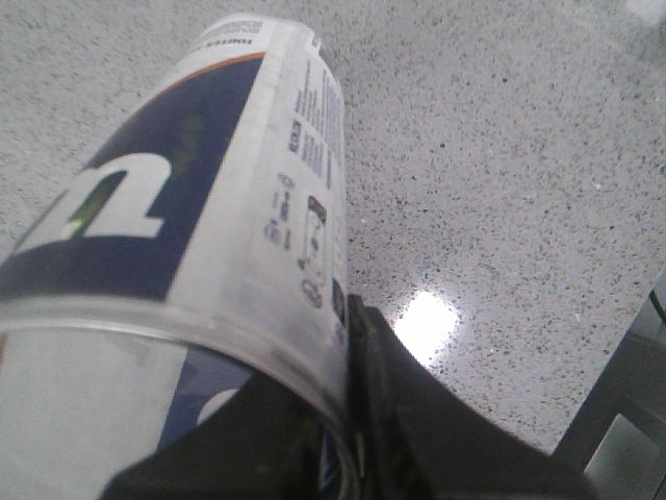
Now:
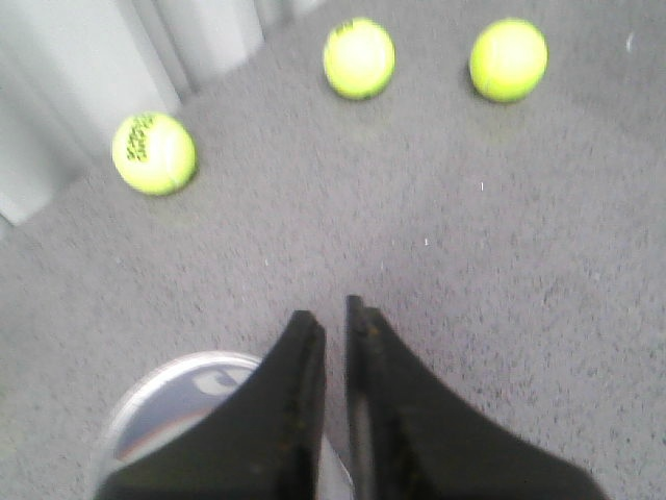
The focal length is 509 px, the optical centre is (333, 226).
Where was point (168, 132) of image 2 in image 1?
out of view
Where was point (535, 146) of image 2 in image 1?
out of view
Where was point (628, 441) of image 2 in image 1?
[467, 80]
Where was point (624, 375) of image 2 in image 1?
[469, 15]
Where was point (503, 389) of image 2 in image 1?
[341, 46]
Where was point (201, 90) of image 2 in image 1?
out of view
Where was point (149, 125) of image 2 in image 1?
out of view
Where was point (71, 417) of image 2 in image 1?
out of view
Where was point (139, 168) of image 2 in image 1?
out of view
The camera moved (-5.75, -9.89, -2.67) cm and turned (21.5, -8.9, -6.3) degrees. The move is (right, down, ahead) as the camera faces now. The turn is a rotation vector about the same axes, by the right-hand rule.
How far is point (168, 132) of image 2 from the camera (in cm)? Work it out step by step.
Same point in image 1: out of view, so can't triangulate
Estimated depth ≈ 45.1 cm
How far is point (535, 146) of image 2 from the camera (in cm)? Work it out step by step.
Same point in image 1: out of view, so can't triangulate
Estimated depth ≈ 46.9 cm
